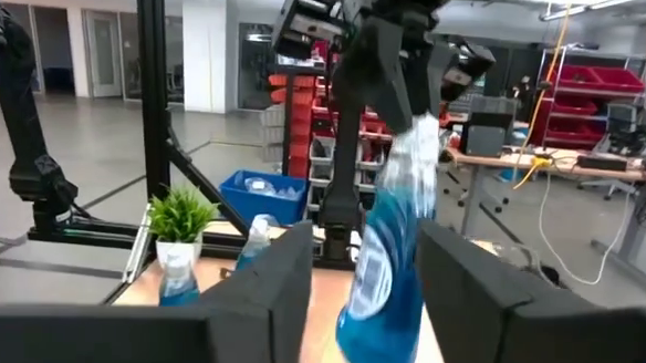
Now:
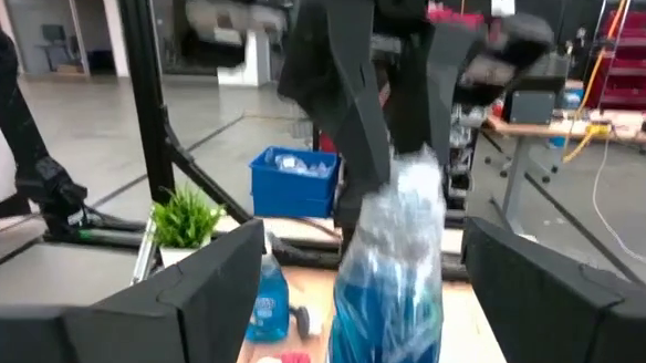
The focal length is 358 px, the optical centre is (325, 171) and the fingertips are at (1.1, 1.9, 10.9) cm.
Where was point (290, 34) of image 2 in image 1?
[351, 41]
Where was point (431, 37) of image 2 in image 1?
[431, 51]
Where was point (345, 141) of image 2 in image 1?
[383, 103]
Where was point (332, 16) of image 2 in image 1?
[381, 31]
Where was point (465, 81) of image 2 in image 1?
[444, 81]
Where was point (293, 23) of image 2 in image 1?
[354, 34]
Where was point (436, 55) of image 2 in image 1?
[433, 61]
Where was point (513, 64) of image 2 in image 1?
[470, 75]
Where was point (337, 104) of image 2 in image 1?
[377, 83]
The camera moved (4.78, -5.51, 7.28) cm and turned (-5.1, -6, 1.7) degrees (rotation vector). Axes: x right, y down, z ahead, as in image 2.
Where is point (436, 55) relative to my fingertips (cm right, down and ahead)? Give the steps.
Match in image 1: (433, 61)
Lens distortion: small
Corrected for the turn = (433, 61) rotated by (5.1, 6, -1.7) degrees = (476, 16)
Disparity in x = 476 - 436 = 40 px
Pixels from centre = 476 - 325 = 151 px
Depth = (focal length × move right - pixels from centre × move ahead) / disparity = (358 × 4.78 - 151 × 7.28) / 40 = (1711.24 - 1099.28) / 40 = 611.96 / 40 = 15.3 cm
Right of the camera = (x - centre x) × depth / focal length = (436 - 325) × 15.3 / 358 = 4.7 cm
Down from the camera = (y - centre y) × depth / focal length = (55 - 171) × 15.3 / 358 = -5.0 cm
Offset = (right, down, depth) - fingertips = (4.7, -5.0, 15.3) - (1.1, 1.9, 10.9) = (3.6, -6.9, 4.4) cm
Between the fingers? no
